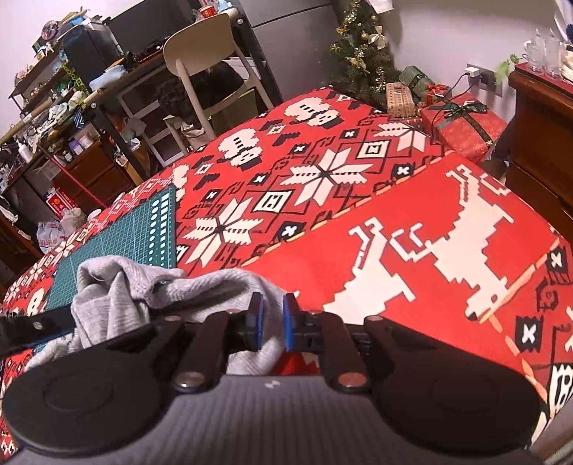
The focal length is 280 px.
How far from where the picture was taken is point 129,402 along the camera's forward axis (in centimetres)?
4.2

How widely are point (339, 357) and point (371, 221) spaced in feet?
0.579

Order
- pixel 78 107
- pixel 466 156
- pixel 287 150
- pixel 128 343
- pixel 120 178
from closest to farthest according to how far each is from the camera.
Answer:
pixel 128 343 < pixel 287 150 < pixel 466 156 < pixel 78 107 < pixel 120 178

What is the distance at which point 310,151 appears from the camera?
33.2 centimetres

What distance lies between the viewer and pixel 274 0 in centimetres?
106.7

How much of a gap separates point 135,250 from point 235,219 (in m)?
0.152

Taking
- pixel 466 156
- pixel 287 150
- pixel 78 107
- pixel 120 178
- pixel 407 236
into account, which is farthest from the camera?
pixel 120 178

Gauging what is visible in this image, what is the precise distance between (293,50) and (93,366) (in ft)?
5.314

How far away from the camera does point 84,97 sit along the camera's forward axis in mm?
1222

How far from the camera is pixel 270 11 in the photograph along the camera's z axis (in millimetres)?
1105

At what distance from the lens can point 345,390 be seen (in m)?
0.053

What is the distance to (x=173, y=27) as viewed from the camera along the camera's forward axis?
1353 millimetres

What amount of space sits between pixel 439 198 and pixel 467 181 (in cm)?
3.9

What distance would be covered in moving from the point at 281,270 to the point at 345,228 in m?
0.065

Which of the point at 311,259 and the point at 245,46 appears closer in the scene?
the point at 311,259

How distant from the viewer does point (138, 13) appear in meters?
1.183

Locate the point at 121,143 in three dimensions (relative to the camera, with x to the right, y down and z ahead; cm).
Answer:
(-94.0, -51.3, 132.7)

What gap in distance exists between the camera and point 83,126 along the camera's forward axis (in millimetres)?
1246

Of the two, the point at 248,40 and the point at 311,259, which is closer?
the point at 311,259

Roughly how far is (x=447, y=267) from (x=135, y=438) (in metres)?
0.200

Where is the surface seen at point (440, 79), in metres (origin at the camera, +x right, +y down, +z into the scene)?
(0.690, -0.673, 0.951)

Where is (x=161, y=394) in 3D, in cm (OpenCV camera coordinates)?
(-2.6, 3.5, 4.7)

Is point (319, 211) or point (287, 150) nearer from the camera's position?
point (319, 211)
